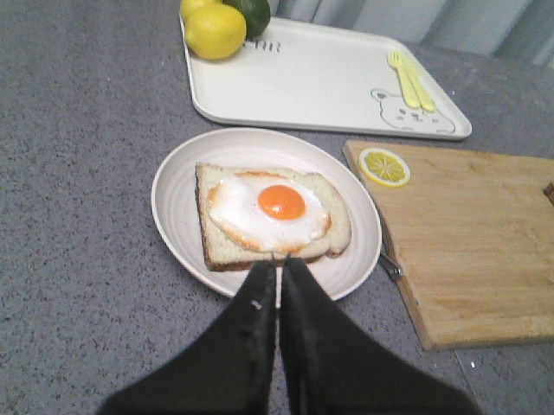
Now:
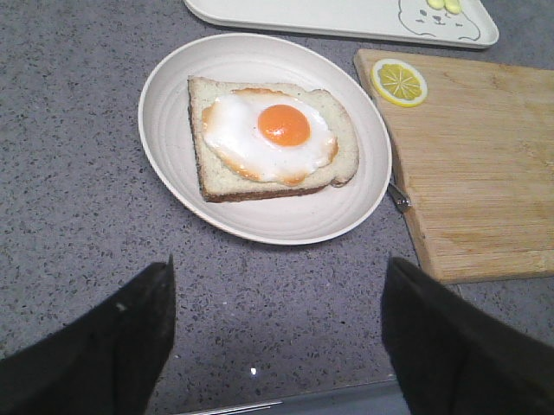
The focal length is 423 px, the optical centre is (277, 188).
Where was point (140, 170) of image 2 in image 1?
[150, 244]
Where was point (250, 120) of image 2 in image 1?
[251, 198]
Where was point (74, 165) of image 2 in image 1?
[90, 240]
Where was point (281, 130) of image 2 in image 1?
[279, 207]
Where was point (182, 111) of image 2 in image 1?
[189, 192]
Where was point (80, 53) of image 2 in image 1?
[101, 146]
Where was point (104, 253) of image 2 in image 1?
[113, 319]
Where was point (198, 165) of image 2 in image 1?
[203, 238]
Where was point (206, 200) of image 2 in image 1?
[210, 269]
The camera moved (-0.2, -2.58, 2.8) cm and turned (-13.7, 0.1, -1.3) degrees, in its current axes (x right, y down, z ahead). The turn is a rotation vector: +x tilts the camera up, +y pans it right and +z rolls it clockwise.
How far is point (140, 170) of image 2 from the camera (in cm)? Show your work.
Match in image 1: (150, 244)
Lens distortion: small
With the camera's turn undone = (150, 244) rotated by (13.7, -0.1, 1.3) degrees = (149, 139)
Shift in y = 139 - 170 = -31 px
Pixels from centre = 139 - 188 = -49 px
Depth = (focal length × move down - pixels from centre × move ahead) / shift = (423 × (-2.58) - (-49) × 2.8) / (-31) = (-1091.34 - (-137.2)) / (-31) = -954.14 / (-31) = 30.8 cm
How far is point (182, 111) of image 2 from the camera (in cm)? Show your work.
Match in image 1: (189, 192)
Lens distortion: small
With the camera's turn undone = (189, 192) rotated by (13.7, -0.1, 1.3) degrees = (187, 87)
Shift in y = 87 - 111 = -24 px
Pixels from centre = 87 - 188 = -101 px
Depth = (focal length × move down - pixels from centre × move ahead) / shift = (423 × (-2.58) - (-101) × 2.8) / (-24) = (-1091.34 - (-282.8)) / (-24) = -808.54 / (-24) = 33.7 cm
